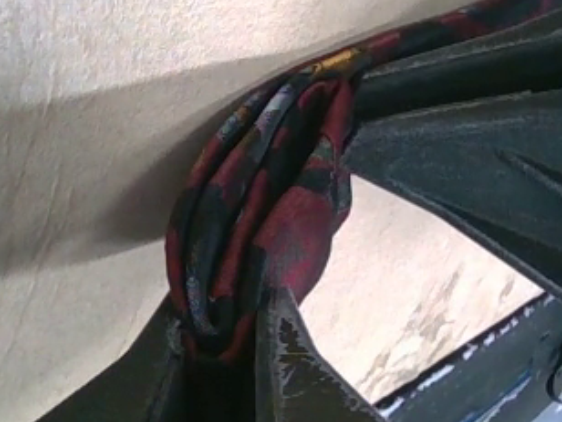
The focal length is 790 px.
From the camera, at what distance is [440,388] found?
0.378 meters

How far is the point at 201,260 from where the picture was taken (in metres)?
0.140

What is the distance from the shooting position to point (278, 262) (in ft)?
0.481

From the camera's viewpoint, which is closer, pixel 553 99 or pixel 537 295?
pixel 553 99

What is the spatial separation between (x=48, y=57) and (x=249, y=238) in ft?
0.158

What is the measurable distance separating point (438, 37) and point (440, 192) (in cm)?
4.8

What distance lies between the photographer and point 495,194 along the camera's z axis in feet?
0.600

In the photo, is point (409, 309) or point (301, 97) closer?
point (301, 97)

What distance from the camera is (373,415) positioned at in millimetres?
90

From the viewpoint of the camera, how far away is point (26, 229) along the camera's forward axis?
150 mm

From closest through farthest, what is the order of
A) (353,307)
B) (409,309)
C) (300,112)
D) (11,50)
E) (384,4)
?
(11,50) → (300,112) → (384,4) → (353,307) → (409,309)

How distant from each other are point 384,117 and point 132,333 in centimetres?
7.9

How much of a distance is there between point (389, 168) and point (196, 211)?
53 mm

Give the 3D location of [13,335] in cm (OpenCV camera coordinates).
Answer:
(-5.5, 2.5, 16.1)

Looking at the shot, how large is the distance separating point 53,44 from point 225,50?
0.136 ft

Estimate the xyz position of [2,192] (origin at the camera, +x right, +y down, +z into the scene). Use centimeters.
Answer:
(-5.0, -0.3, 14.1)

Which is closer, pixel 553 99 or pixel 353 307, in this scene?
pixel 553 99

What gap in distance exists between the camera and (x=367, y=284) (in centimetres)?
27.1

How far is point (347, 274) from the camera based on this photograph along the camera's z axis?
257mm

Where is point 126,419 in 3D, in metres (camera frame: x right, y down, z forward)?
(-0.017, 0.023, 0.086)

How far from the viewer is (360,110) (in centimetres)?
18.5

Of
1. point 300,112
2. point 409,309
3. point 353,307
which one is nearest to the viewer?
point 300,112
